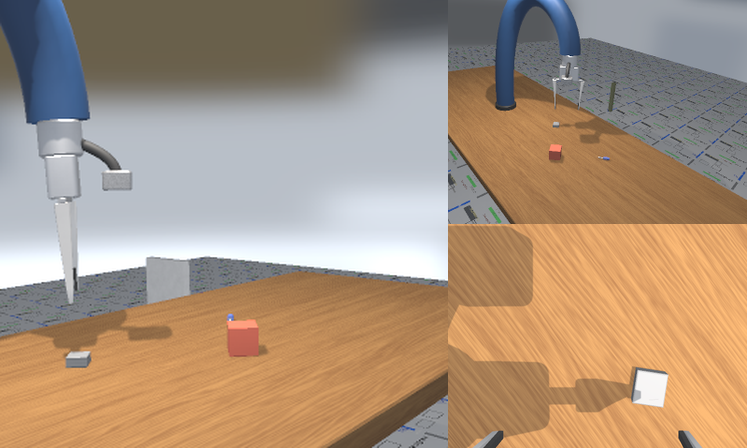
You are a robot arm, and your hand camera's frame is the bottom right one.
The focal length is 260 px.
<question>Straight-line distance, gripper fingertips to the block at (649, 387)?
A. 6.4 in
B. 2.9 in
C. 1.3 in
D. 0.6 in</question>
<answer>B.</answer>
